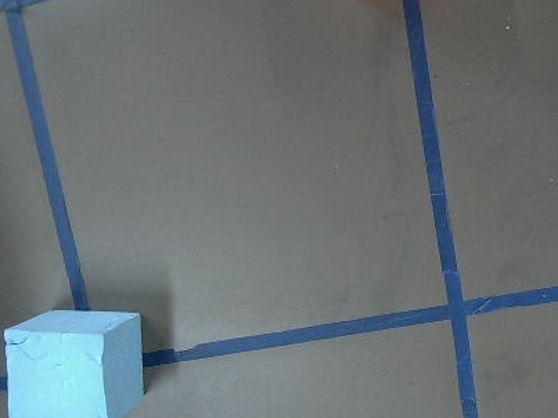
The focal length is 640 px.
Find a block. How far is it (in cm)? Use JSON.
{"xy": [72, 361], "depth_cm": 37.2}
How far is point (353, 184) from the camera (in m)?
0.41
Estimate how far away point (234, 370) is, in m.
0.43
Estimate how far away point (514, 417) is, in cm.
43.2
